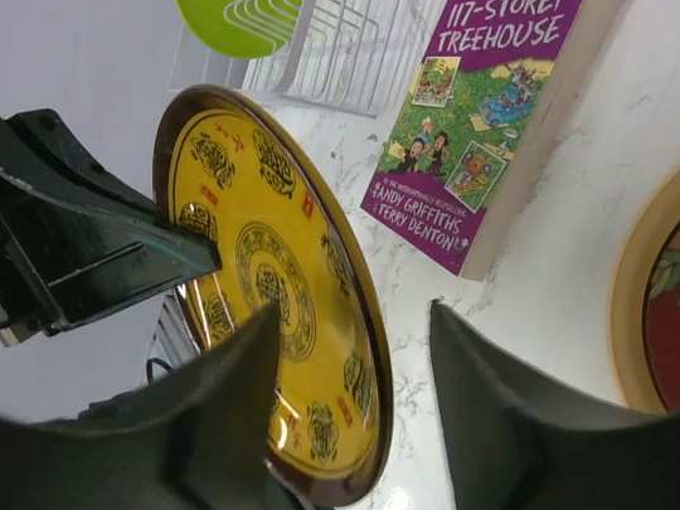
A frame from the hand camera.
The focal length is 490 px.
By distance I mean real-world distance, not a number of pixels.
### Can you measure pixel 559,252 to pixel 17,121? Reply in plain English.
The distance from pixel 559,252 to pixel 17,121 is 29.7 centimeters.

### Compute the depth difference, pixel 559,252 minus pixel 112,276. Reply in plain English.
The depth of pixel 559,252 exceeds that of pixel 112,276 by 6.0 centimeters.

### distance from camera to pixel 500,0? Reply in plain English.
Pixel 500,0 lies at roughly 32.6 centimeters from the camera.

